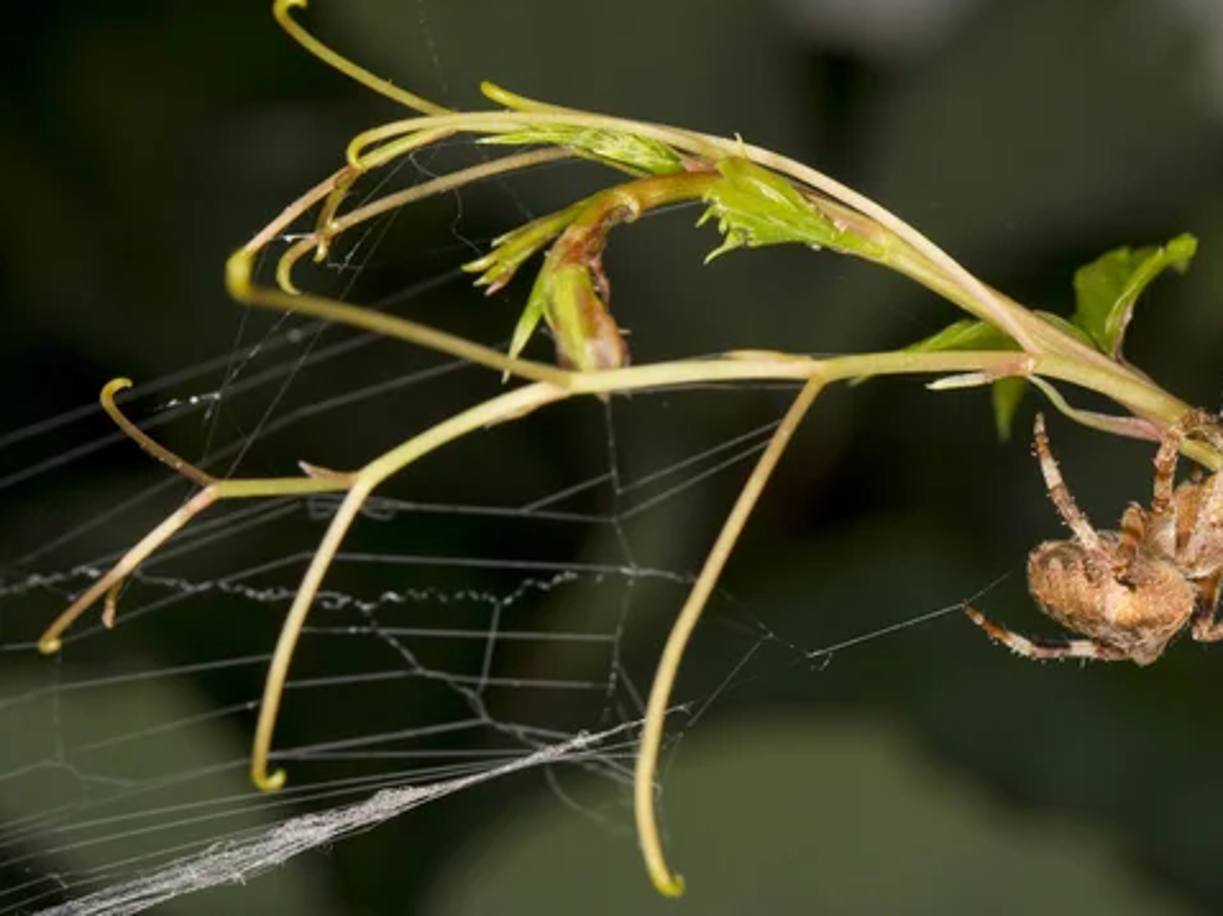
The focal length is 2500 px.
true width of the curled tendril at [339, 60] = 1 millimeter
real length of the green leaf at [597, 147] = 13 millimeters
